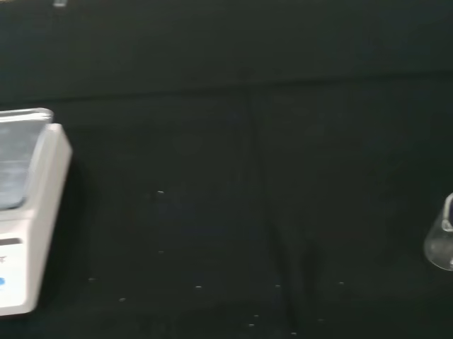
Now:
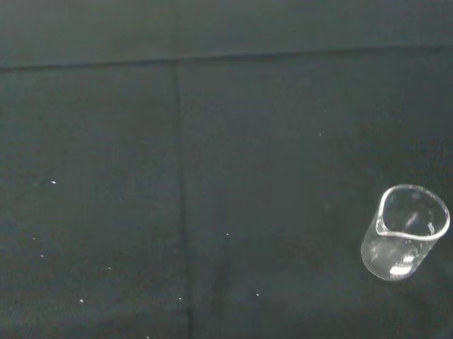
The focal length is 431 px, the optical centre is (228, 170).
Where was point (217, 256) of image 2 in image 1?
[303, 253]
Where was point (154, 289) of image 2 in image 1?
[256, 280]
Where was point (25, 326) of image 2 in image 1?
[157, 309]
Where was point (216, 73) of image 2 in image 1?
[281, 97]
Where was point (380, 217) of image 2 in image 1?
[445, 218]
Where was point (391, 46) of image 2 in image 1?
[432, 69]
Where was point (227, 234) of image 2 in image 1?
[309, 235]
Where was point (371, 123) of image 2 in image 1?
[422, 139]
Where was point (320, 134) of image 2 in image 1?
[378, 149]
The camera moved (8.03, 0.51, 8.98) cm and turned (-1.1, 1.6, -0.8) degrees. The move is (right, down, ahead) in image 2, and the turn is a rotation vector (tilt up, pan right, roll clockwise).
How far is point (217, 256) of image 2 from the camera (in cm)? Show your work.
Match in image 1: (303, 253)
Lens distortion: small
With the camera's turn undone = (303, 253) rotated by (1.1, -1.6, 0.8) degrees = (289, 245)
Disparity in x = 289 - 217 = 72 px
Pixels from centre = 289 - 228 = 61 px
Depth = (focal length × move right - pixels from centre × move ahead) / disparity = (431 × 8.03 - 61 × 8.98) / 72 = (3460.93 - 547.78) / 72 = 2913.15 / 72 = 40.5 cm
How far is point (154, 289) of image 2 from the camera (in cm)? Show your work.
Match in image 1: (256, 280)
Lens distortion: small
With the camera's turn undone = (256, 280) rotated by (1.1, -1.6, 0.8) degrees = (242, 271)
Disparity in x = 242 - 154 = 88 px
Pixels from centre = 242 - 228 = 14 px
Depth = (focal length × move right - pixels from centre × move ahead) / disparity = (431 × 8.03 - 14 × 8.98) / 88 = (3460.93 - 125.72) / 88 = 3335.21 / 88 = 37.9 cm
